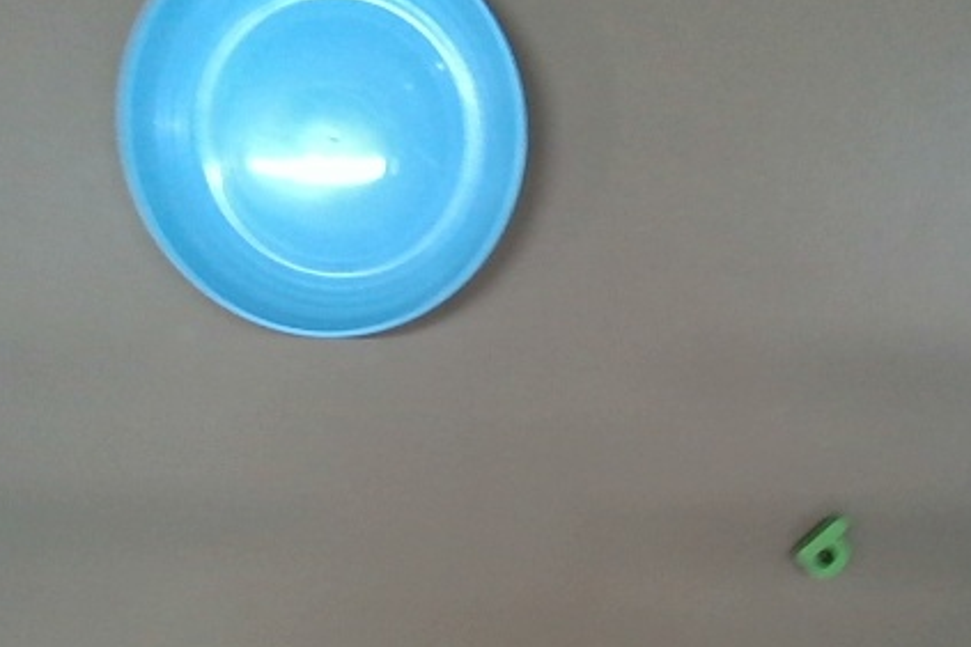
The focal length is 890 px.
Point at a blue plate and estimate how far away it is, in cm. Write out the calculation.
Position in the image: (324, 97)
Opposite edges: (118, 123), (524, 123)
Apparent size = 524 - 118 = 406 px
Physical size: about 20.0 cm
Distance = focal length * physical size / apparent size = 890 * 20.0 / 406 = 43.8 cm
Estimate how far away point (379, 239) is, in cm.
46.0
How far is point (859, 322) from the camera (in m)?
0.471
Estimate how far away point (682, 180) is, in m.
0.457
